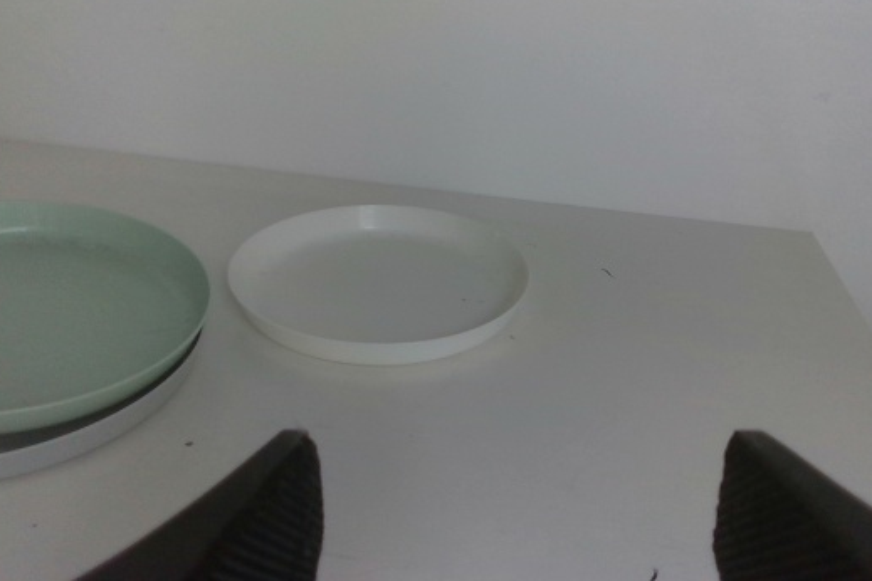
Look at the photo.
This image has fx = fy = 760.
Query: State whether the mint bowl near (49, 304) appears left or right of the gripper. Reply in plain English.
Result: Left for the mint bowl near (49, 304).
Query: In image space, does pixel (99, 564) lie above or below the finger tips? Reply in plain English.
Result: In the image, pixel (99, 564) is below the finger tips.
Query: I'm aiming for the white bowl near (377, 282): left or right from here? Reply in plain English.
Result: Should be left.
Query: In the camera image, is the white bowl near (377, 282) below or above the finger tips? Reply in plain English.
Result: The white bowl near (377, 282) appears above the finger tips in the camera image.
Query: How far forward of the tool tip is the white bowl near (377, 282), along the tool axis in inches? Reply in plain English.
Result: Approximately 14 inches.
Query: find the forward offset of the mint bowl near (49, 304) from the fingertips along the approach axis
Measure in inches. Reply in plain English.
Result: Approximately 12 inches.
